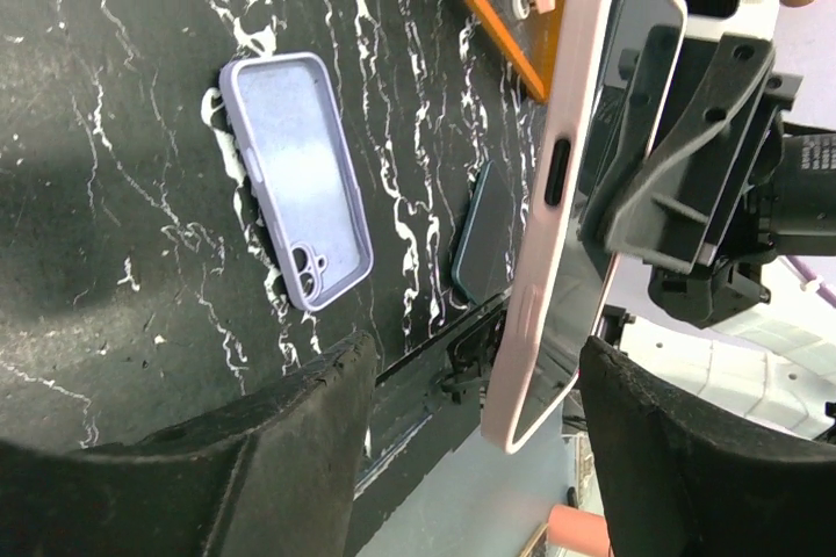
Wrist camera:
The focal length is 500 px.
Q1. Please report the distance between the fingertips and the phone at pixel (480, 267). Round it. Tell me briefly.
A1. Close to 39 centimeters.

